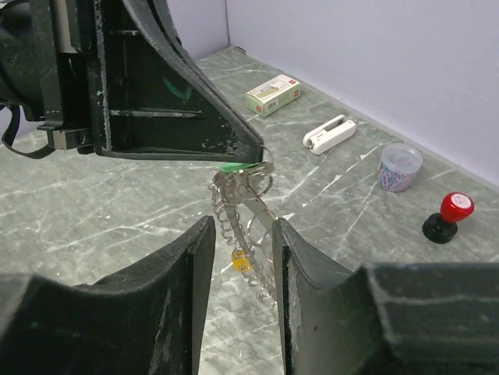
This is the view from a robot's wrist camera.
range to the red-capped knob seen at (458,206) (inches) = 15.2
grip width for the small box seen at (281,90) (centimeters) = 6.0
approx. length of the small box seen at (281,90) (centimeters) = 12.1
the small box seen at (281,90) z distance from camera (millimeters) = 632
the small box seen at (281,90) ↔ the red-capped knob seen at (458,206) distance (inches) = 15.3
